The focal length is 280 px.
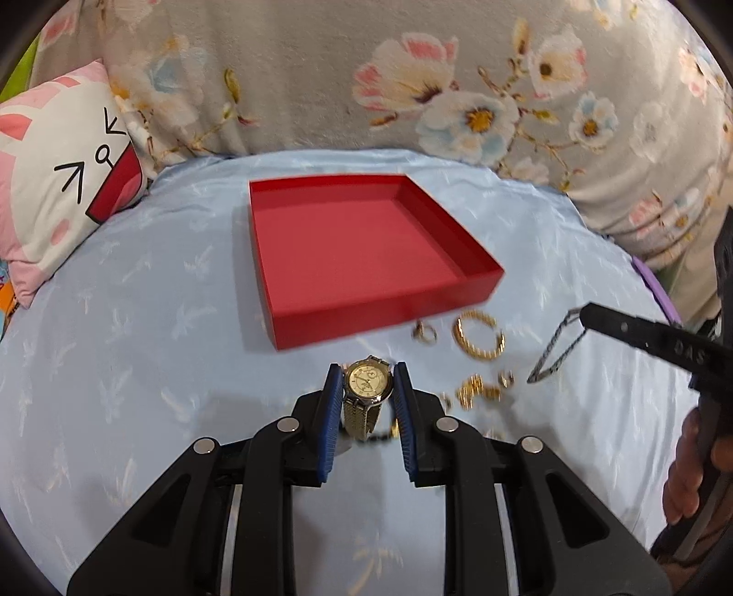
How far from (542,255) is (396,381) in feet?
1.38

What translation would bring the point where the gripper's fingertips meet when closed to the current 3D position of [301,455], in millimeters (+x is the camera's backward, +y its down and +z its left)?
(64, 8, 18)

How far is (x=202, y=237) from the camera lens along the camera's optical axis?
1.023 feet

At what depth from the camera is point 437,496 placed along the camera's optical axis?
0.16m

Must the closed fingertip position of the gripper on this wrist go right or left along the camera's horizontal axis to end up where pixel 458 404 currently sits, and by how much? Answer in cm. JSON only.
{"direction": "right", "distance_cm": 7.7}

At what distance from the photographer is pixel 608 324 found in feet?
0.43

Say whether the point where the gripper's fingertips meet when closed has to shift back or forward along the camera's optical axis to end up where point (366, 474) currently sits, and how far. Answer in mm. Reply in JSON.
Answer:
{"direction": "forward", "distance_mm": 36}

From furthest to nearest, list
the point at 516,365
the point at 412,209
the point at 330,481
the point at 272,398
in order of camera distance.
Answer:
the point at 412,209, the point at 516,365, the point at 272,398, the point at 330,481

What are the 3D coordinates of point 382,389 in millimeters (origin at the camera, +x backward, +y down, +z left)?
(-111, 37, -6)

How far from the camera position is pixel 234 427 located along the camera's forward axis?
0.17 meters

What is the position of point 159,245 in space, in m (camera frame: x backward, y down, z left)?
(-0.287, -0.067, 0.268)

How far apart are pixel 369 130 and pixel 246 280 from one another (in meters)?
0.39

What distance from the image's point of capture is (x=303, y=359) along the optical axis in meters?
0.23

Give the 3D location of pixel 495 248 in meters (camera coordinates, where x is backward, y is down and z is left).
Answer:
(-0.399, -0.076, -0.198)

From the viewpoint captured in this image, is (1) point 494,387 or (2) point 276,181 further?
(2) point 276,181

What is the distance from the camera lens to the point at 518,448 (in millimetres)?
60

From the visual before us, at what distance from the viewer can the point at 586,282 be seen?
408mm

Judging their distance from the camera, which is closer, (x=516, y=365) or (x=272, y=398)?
(x=272, y=398)

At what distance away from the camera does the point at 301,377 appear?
213 millimetres

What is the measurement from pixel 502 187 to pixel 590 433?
525 mm

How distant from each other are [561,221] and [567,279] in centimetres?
24.8

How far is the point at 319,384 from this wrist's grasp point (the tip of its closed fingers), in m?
0.10

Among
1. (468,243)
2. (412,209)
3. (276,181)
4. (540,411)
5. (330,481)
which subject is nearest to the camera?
(330,481)

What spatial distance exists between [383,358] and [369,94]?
0.45 meters

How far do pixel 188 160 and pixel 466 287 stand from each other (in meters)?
0.55

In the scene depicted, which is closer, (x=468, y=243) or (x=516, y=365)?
(x=516, y=365)

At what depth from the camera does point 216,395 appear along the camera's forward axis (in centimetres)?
18.5
